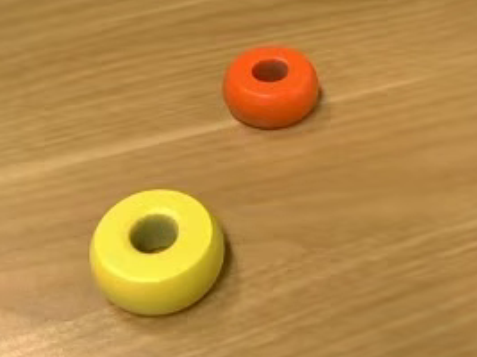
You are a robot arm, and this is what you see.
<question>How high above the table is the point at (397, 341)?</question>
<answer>0mm</answer>
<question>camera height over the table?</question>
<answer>214mm</answer>
